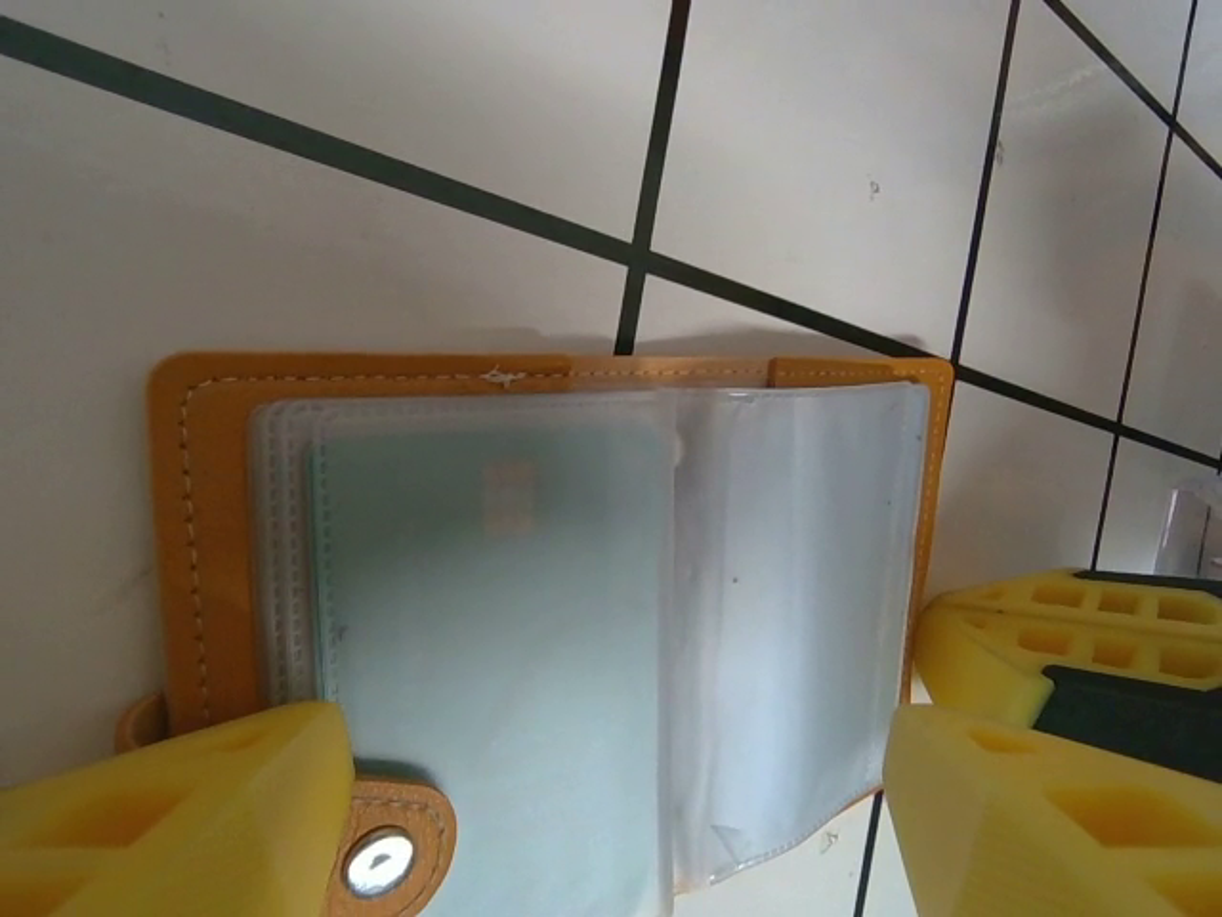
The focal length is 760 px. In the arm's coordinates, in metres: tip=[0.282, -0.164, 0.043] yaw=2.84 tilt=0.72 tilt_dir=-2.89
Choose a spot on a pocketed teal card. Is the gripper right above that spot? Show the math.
Pocketed teal card: at (497, 650)
Where the gripper would land: (514, 672)
Error right in the image ≈ -0.003 m
Error up in the image ≈ 0.004 m
Image right, in the arm's axes = (cos(yaw), sin(yaw)) = (cos(2.84), sin(2.84)) = (-0.955, 0.297)
Image up, in the arm's axes = (-sin(yaw), cos(yaw)) = (-0.297, -0.955)
Move = error right × image right + error up × image up = -0.003 × (-0.955, 0.297) + 0.004 × (-0.297, -0.955) = (0.002, -0.005) m
Goal = tip + move = (0.282, -0.164) + (0.002, -0.005) = (0.284, -0.169) m
Length of the move = √(0.002² + (-0.005)²) = 0.005 m
Lined up (within 0.02 m)? 0.005 < 0.02, so yes
